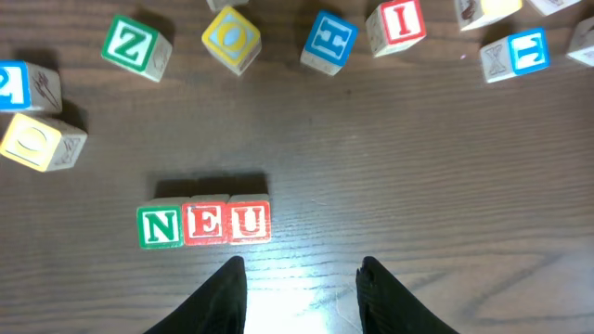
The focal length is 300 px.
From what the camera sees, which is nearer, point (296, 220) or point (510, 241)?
point (296, 220)

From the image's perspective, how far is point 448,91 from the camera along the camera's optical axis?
0.251 m

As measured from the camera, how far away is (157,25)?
224 mm

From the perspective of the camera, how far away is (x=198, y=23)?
226 millimetres

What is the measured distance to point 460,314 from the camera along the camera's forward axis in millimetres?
271

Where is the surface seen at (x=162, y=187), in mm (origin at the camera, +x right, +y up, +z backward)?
(-106, -16, -234)

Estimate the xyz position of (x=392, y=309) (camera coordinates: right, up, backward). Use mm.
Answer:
(19, -30, -63)

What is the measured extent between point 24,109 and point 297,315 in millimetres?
248

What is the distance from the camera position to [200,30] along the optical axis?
0.744 feet

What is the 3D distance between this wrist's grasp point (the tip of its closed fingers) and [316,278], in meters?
0.171

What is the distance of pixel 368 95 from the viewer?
24.4 cm

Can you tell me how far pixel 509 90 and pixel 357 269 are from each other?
0.660 feet

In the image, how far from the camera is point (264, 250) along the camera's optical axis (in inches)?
9.74

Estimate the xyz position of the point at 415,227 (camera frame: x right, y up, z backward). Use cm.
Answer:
(10.0, -5.2, -25.9)

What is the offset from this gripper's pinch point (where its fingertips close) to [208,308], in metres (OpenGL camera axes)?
(-0.018, 0.004, 0.033)

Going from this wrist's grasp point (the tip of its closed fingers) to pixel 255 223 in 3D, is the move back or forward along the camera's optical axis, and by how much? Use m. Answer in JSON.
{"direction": "forward", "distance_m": 0.119}

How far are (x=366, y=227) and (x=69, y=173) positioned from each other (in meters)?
0.237

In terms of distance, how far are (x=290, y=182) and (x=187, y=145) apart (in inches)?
3.39

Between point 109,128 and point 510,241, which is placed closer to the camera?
point 109,128

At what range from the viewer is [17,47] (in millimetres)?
215

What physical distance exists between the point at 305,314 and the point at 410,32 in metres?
0.237

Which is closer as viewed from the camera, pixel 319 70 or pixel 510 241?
pixel 319 70

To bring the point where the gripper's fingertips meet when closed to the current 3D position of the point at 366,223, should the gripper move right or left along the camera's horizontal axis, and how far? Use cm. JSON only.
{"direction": "right", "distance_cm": 5.7}

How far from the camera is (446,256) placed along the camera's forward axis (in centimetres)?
26.4

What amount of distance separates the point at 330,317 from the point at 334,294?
0.021 m
